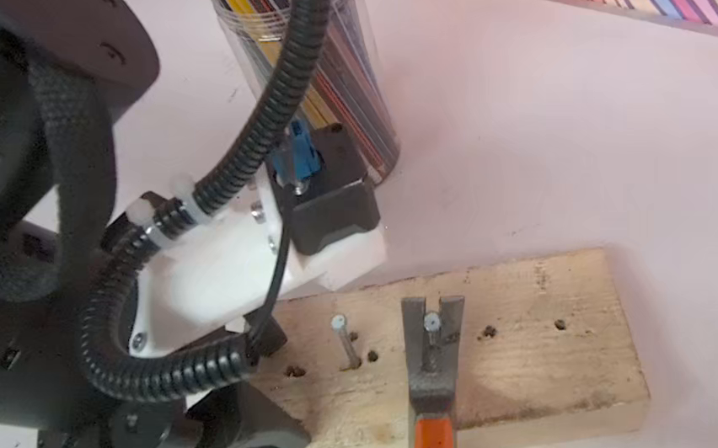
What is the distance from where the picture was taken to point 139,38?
163mm

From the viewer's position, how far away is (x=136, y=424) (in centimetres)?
20.1

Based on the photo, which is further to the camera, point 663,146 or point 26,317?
point 663,146

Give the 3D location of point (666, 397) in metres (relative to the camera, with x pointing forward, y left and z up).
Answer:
(0.282, -0.160, -0.084)

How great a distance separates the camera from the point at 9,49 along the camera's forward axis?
5.08 inches

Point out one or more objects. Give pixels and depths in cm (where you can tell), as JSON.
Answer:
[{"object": "free nail", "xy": [337, 325], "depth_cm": 30.2}, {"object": "clawed nail", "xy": [432, 325]}]

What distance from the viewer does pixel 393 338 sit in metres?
0.296

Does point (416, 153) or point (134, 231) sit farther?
point (416, 153)

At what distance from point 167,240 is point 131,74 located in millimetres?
56

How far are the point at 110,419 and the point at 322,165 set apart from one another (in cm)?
10.3

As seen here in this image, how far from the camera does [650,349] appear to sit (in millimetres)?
296

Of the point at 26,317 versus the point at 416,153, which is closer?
the point at 26,317

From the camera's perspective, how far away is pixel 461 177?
1.297 feet

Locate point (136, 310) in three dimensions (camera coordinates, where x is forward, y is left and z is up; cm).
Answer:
(20.6, 7.3, -2.6)

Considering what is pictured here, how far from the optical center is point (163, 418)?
195 millimetres

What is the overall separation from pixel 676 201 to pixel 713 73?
12.3 centimetres

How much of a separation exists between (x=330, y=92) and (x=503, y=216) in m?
0.135

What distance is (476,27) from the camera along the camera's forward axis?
19.03 inches
